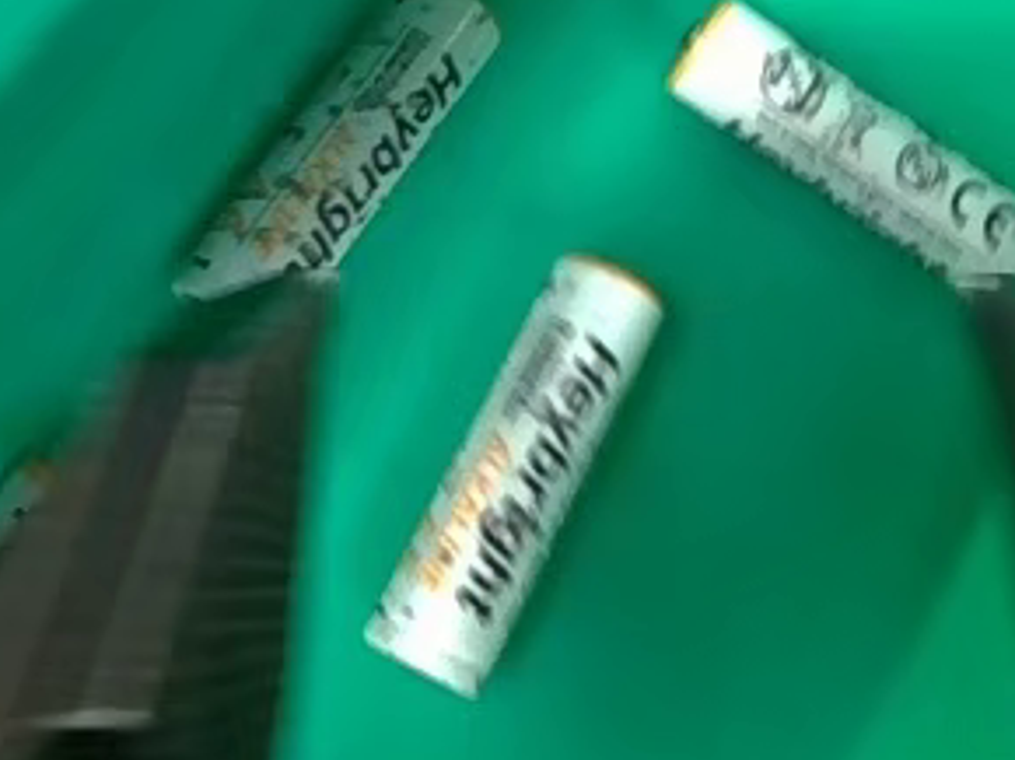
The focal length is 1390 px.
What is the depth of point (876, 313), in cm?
17.9
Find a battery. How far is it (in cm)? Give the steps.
Position in the image: (470, 565)
Edge pixels: (418, 670), (618, 269)
Size in the image = sqrt((618 - 418)^2 + (670 - 269)^2) = 448 px
True size: about 5.2 cm
Depth = focal length * true size / size in the image = 1390 * 5.2 / 448 = 16.1 cm
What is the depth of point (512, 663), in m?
0.16
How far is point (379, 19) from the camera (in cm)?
17.2
